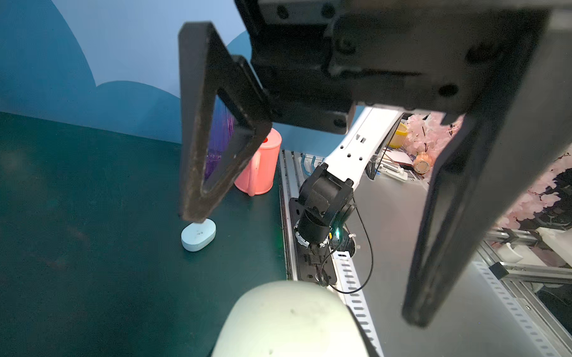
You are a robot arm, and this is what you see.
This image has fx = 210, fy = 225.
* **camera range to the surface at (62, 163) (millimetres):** 422
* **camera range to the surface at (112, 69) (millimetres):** 505
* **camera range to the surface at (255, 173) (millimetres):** 449
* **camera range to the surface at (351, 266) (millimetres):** 409
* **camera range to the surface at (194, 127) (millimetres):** 84
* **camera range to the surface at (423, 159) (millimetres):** 815
